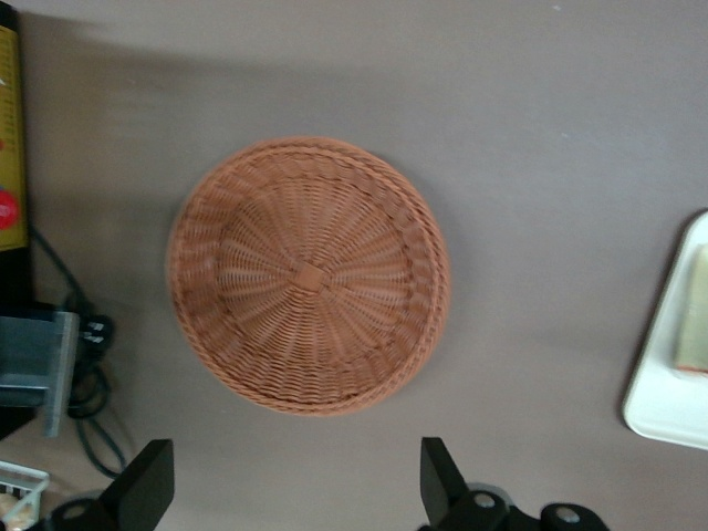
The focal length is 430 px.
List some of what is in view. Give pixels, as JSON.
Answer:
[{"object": "sandwich", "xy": [695, 321]}]

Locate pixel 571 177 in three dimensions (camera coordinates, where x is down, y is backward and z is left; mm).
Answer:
(-97, -441, -221)

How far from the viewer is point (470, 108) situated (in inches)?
17.21

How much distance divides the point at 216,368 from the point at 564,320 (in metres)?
0.386

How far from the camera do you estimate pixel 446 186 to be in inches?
17.90

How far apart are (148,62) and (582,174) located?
473mm

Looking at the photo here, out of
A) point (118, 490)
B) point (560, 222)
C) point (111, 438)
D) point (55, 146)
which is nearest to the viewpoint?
point (118, 490)

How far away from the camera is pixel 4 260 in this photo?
474 mm

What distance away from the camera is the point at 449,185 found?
0.454 m

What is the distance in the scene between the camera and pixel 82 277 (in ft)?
1.692

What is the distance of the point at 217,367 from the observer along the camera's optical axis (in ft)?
1.530

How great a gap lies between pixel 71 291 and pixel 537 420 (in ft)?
1.890

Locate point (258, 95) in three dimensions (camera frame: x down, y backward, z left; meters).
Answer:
(-0.186, -0.454, 0.105)

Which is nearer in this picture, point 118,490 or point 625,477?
point 118,490

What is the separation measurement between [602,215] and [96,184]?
1.834ft

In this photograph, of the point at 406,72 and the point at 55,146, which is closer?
the point at 406,72

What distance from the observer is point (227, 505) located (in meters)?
0.565

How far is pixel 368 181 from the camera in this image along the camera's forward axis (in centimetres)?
42.5
